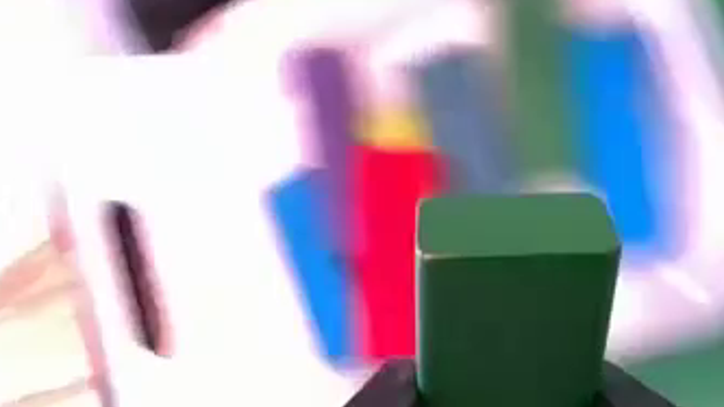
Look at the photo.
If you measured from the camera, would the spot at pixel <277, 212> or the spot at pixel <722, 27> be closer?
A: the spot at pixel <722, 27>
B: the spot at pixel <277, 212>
A
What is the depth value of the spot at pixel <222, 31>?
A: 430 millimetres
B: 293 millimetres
B
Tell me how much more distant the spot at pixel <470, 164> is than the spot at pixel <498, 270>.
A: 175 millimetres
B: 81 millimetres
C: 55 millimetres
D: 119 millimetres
A
